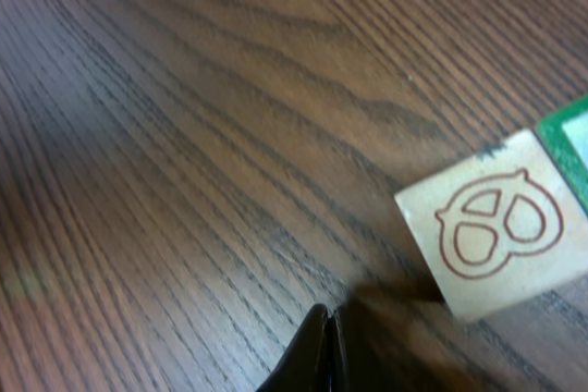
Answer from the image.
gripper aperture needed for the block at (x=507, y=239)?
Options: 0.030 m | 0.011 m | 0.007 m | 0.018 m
0.030 m
